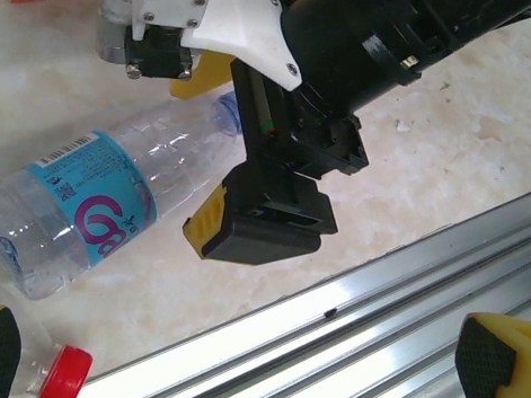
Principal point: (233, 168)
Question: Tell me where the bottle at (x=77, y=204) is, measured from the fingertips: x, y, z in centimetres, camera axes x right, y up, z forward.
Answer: (-8.4, 1.5, 14.2)

